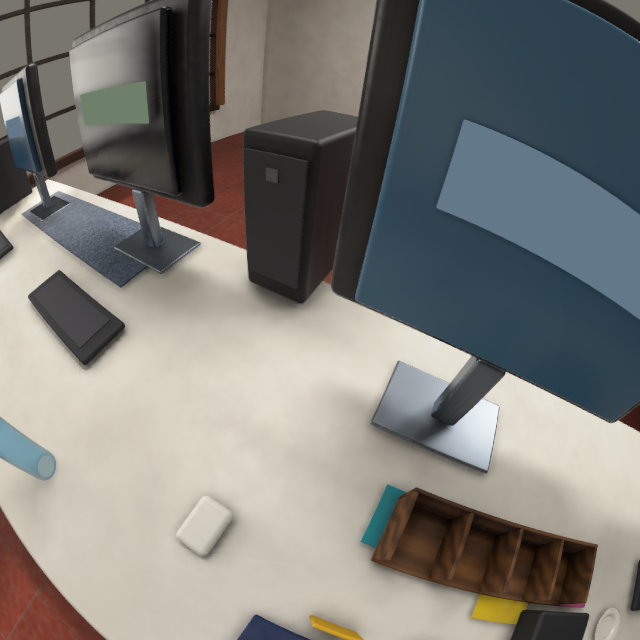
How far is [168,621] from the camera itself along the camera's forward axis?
287 mm

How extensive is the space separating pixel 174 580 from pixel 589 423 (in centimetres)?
105.3

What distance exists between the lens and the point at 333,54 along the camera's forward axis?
3410 mm

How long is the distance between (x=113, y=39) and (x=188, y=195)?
1.502ft

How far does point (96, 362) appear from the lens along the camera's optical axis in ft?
1.969

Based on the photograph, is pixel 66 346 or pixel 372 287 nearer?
pixel 372 287

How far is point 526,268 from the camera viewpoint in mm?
281

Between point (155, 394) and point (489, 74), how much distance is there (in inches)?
28.94

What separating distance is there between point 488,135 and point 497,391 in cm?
63.7

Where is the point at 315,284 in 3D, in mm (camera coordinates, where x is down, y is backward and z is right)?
(-93, -802, -12)

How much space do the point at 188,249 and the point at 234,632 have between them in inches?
38.33

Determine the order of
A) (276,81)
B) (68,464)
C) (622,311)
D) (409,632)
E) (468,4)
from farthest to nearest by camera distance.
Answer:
(276,81) → (68,464) → (409,632) → (622,311) → (468,4)

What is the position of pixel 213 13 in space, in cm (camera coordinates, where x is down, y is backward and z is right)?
(-407.6, -247.2, -141.6)

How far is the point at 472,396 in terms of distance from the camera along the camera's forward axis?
0.497m

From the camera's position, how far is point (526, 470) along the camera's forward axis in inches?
20.73

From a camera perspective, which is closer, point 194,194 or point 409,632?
point 409,632

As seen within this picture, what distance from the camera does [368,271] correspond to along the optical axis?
393 mm

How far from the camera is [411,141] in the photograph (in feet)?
0.854

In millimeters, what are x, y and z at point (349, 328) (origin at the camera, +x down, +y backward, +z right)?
(21, -758, 73)

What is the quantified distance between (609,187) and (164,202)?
315.8cm

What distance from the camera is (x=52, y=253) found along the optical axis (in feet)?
2.801

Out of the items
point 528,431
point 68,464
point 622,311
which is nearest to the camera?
point 622,311

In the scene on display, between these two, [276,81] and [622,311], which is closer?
[622,311]
